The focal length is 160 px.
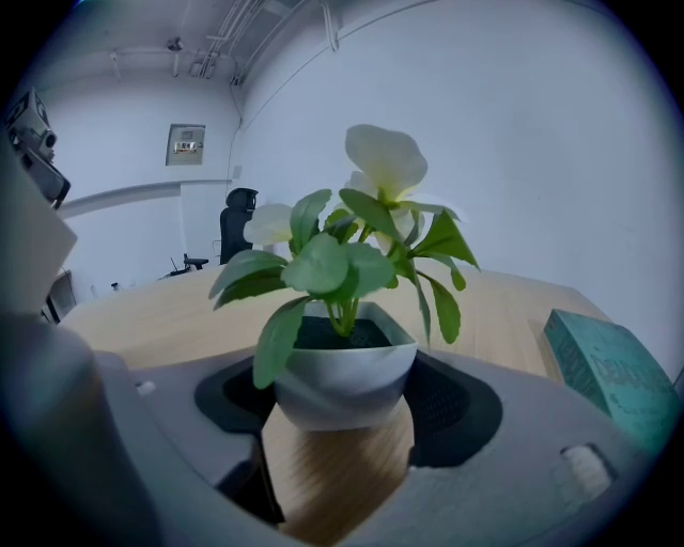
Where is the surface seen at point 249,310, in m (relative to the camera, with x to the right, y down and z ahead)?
(-0.139, 0.059, 0.221)

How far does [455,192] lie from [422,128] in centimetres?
26.8

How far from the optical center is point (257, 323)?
0.193 metres

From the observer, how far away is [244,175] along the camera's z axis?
1519 mm

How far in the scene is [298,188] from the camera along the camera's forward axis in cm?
94.4

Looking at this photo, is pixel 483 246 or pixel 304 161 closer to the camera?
pixel 483 246

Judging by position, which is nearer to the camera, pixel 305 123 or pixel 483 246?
pixel 483 246

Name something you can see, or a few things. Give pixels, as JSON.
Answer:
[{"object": "teal book", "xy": [609, 368]}, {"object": "small white pot", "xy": [345, 368]}]

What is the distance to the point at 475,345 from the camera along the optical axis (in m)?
0.141

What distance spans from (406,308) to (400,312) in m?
0.018

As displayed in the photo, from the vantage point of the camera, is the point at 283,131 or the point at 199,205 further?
the point at 199,205

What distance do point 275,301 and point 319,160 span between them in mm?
845

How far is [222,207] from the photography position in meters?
1.660

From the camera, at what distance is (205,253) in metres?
1.650

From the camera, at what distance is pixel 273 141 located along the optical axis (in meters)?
1.034

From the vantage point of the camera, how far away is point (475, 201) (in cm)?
40.0

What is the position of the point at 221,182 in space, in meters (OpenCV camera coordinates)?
(-1.469, -1.088, 1.559)

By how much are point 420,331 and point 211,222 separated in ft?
7.603
